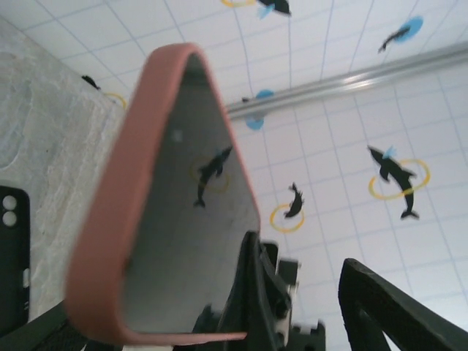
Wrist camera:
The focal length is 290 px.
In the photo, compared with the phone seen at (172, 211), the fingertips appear lower.
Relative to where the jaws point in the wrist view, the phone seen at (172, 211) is 1.3 inches up.
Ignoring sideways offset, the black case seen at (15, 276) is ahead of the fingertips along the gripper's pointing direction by 5.7 inches.
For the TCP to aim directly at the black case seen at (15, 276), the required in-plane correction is 9.1 inches left and 6.1 inches down.
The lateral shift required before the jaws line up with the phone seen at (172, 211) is 0.6 inches left.
